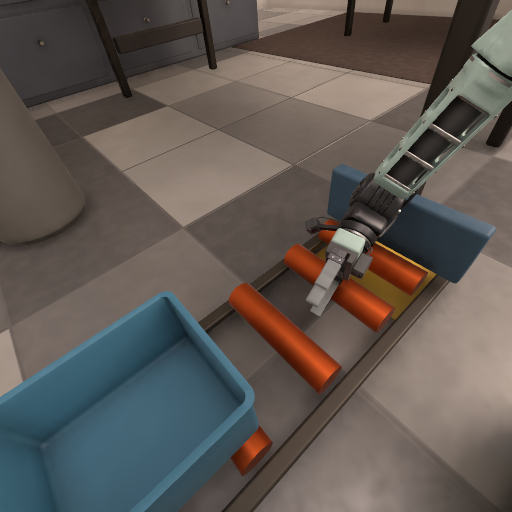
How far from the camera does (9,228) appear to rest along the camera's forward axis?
848 mm

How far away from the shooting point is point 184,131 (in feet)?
4.57

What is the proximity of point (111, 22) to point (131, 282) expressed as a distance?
205.0cm

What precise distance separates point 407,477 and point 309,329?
0.29m

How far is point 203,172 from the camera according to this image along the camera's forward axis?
3.667ft

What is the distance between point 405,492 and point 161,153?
4.338 ft

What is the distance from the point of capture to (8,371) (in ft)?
2.04

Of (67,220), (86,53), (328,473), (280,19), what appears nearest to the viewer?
(328,473)

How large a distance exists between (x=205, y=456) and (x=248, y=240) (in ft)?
1.94

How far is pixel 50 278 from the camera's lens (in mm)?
802

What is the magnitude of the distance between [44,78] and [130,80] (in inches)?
20.69

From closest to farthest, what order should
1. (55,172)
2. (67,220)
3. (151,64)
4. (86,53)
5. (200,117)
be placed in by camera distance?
1. (55,172)
2. (67,220)
3. (200,117)
4. (86,53)
5. (151,64)

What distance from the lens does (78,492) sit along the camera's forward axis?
0.37 metres

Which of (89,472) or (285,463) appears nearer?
(89,472)

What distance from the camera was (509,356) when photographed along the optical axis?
0.56m

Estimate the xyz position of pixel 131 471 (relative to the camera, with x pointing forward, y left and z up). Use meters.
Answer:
(0.382, 0.166, -0.288)

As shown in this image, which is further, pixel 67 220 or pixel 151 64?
pixel 151 64

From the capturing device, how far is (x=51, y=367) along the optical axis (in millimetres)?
358

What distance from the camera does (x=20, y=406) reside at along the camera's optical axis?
0.35 meters

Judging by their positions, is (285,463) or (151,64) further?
(151,64)

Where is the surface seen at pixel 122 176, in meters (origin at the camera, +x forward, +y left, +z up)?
(1.150, 0.538, 0.320)

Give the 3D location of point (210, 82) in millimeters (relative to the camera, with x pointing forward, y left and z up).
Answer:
(1880, 300, 1143)

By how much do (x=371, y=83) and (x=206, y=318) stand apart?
5.499 ft
